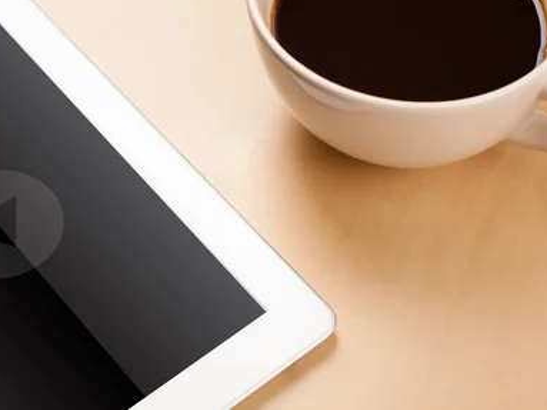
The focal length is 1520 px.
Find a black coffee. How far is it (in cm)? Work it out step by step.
Location: (410, 16)
Edge pixels: (276, 2), (544, 27)
Span in pixels = sqrt((544 - 276)^2 + (27 - 2)^2) = 269 px
Actual span ≈ 8.4 cm
Depth = focal length * actual span / span in pixels = 1520 * 8.4 / 269 = 47.5 cm
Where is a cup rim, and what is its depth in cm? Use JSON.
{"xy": [383, 100], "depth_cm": 43.1}
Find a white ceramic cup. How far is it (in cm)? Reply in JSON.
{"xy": [440, 117], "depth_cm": 43.2}
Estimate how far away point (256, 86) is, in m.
0.519
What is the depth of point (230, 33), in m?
0.533
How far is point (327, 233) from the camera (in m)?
0.486
